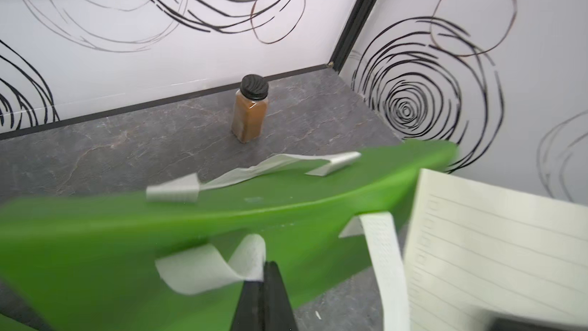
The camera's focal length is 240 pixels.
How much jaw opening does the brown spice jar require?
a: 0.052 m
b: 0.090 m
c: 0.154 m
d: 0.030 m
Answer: a
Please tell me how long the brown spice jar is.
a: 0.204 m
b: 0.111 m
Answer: b
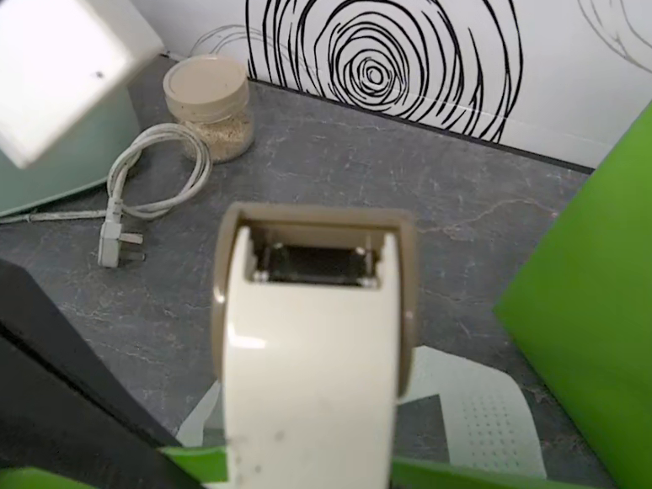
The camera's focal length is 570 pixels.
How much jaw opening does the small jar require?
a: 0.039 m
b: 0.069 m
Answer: b
